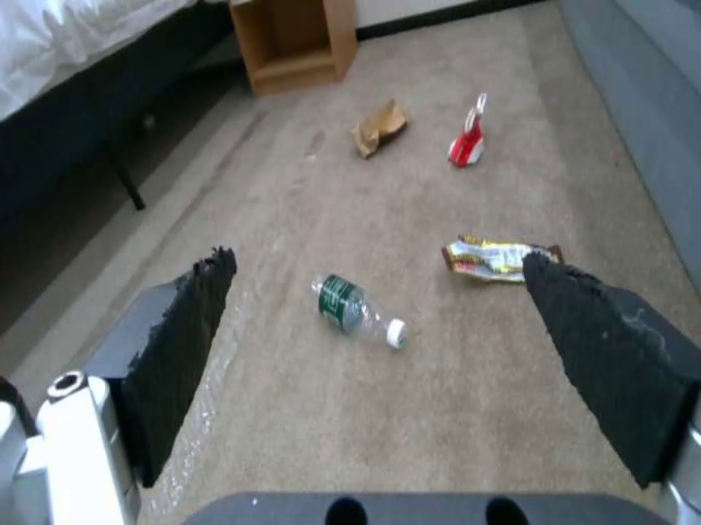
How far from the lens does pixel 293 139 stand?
1.167 meters

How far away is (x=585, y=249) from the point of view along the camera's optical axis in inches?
23.61

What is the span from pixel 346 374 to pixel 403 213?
335 mm

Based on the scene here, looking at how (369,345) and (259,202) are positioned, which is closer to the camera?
(369,345)

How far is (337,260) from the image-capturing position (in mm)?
732

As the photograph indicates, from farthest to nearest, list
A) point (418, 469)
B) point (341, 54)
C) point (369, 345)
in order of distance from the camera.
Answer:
point (341, 54) > point (369, 345) > point (418, 469)

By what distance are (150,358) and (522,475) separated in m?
0.448

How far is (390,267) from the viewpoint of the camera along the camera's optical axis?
27.02 inches

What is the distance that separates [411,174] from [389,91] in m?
0.461

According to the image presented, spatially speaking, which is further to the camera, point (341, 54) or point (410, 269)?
point (341, 54)

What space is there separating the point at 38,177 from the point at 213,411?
65.1cm

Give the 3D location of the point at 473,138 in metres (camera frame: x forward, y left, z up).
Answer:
(0.855, -0.294, 0.227)

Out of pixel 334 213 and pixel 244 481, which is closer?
pixel 244 481

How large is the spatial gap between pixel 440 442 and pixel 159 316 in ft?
1.437

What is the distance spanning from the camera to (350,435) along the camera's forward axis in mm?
491

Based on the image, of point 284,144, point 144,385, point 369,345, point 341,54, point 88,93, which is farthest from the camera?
point 341,54

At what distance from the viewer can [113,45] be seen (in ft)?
3.188

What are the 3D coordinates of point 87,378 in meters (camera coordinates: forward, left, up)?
(0.070, 0.053, -0.017)

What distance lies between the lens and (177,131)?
59.29 inches

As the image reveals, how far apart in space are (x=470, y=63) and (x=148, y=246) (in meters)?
1.113

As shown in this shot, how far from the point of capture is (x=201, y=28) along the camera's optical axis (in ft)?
4.436

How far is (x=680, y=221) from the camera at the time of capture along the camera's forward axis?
21.33 inches

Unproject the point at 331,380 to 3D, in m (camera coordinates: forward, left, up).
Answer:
(0.554, 0.033, -0.137)
